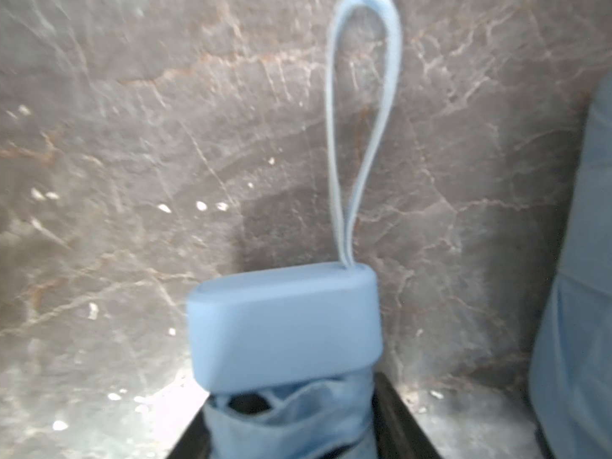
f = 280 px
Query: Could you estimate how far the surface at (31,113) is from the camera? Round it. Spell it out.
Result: four inches
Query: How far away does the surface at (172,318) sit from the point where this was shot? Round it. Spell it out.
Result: four inches
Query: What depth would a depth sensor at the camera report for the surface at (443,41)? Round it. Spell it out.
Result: three inches
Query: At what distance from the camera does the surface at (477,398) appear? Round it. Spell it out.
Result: four inches
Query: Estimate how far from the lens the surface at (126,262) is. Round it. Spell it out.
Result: four inches
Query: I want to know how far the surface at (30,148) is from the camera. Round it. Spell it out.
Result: four inches
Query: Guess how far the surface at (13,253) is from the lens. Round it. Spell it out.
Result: four inches
